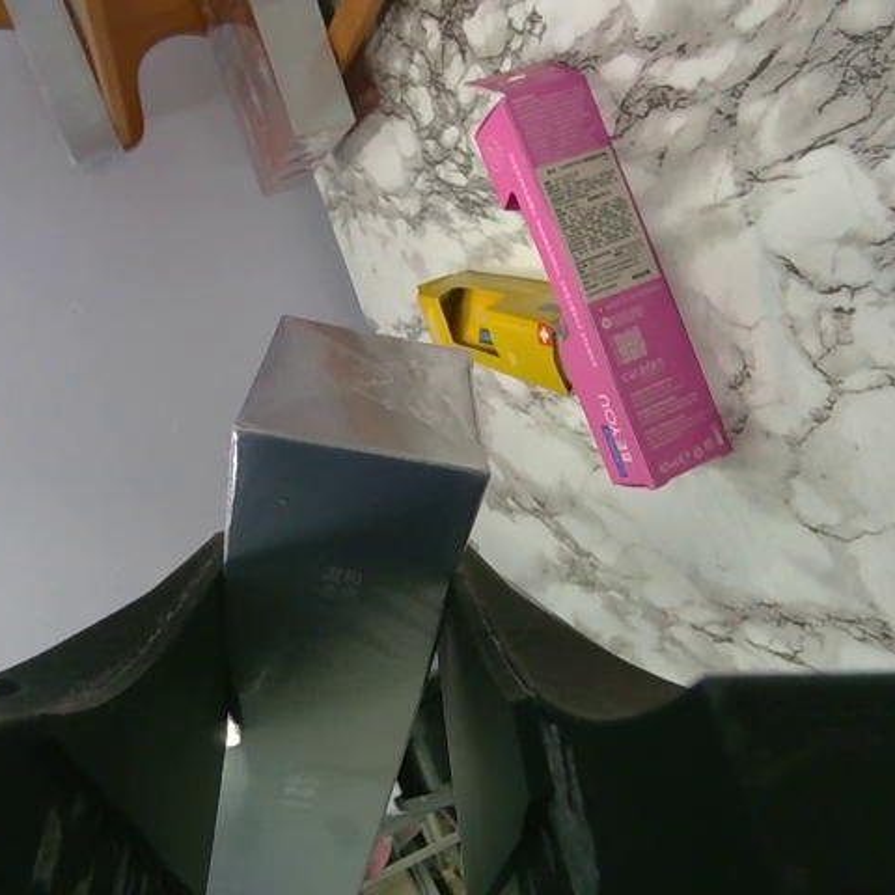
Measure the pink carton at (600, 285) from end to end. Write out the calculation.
True size ≈ 16.7 cm
Edge pixels: (517, 72), (675, 477)
Size in pixels = sqrt((675 - 517)^2 + (477 - 72)^2) = 435 px
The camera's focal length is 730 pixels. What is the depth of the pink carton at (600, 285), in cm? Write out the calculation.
Distance from the camera = focal length * true size / size in pixels = 730 * 16.7 / 435 = 28.0 cm
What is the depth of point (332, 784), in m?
0.144
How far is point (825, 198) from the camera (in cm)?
20.4
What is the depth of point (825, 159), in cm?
20.0
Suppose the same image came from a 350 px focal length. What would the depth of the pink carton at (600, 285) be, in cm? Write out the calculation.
Distance from the camera = focal length * true size / size in pixels = 350 * 16.7 / 435 = 13.4 cm
